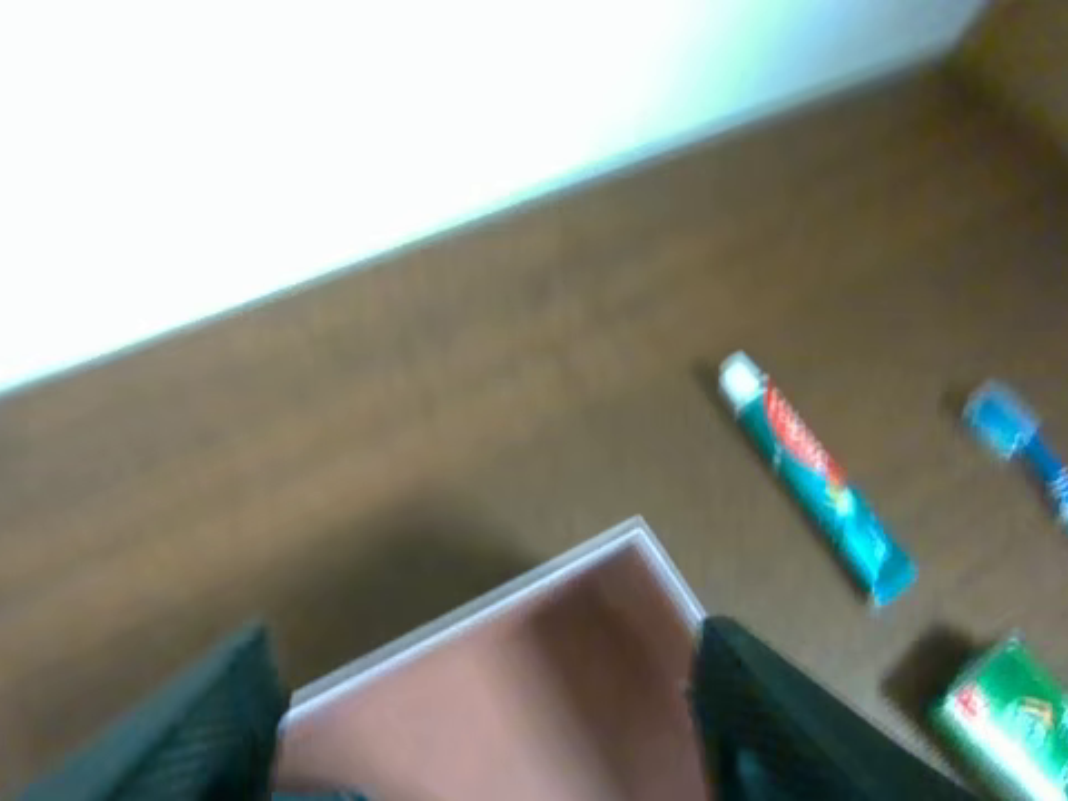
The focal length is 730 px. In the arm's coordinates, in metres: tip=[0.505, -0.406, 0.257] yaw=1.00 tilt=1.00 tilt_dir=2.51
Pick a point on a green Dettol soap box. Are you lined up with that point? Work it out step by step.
Green Dettol soap box: at (1009, 715)
Going straight down, the gripper lands at: (425, 778)
Gap right in the image ≈ 0.262 m
Gap up in the image ≈ 0.028 m
Image right, in the arm's axes = (cos(yaw), sin(yaw)) = (cos(1.00), sin(1.00)) = (0.540, 0.841)
Image up, in the arm's axes = (-sin(yaw), cos(yaw)) = (-0.841, 0.540)
Move = gap right × image right + gap up × image up = 0.262 × (0.540, 0.841) + 0.028 × (-0.841, 0.540) = (0.118, 0.235) m
Goal = tip + move = (0.505, -0.406) + (0.118, 0.235) = (0.623, -0.171) m
Distance to move = √(0.118² + 0.235²) = 0.263 m
Lined up (within 0.02 m)? 0.263 ≥ 0.02, so no
